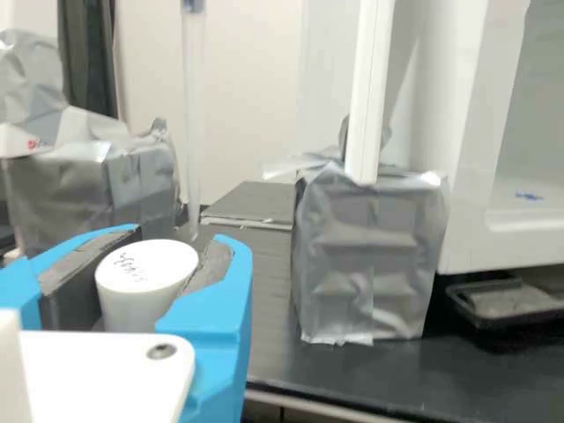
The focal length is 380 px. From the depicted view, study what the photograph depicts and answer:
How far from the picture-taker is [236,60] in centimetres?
103.2

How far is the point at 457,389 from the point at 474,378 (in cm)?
1.8

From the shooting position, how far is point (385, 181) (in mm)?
252

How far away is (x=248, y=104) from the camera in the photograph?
1.06 metres

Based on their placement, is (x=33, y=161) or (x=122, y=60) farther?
(x=122, y=60)

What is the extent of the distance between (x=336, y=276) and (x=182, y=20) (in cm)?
19.6

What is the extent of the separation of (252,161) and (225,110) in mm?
160

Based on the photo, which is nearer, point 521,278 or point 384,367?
point 384,367

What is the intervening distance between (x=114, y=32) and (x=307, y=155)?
1005 mm

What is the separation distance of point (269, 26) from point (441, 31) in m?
0.82

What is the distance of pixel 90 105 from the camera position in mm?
1104

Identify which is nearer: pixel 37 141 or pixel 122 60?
pixel 37 141

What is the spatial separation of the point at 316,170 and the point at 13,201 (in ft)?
0.82

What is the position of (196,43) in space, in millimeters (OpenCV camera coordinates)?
(-58, -110, 252)

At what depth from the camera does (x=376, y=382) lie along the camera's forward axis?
231 mm

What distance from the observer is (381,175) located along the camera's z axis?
0.869 feet

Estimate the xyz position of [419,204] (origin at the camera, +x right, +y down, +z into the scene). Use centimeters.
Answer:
(8.6, -0.5, 24.6)

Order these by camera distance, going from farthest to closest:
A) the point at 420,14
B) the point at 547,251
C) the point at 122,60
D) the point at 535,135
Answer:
1. the point at 122,60
2. the point at 535,135
3. the point at 547,251
4. the point at 420,14

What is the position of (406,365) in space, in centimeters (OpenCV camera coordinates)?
(7.7, 9.8, 24.7)

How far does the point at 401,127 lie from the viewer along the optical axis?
31.6cm

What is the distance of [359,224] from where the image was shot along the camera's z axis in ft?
0.82

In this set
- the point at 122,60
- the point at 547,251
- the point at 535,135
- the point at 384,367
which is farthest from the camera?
the point at 122,60

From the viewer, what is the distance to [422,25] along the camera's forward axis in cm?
28.3
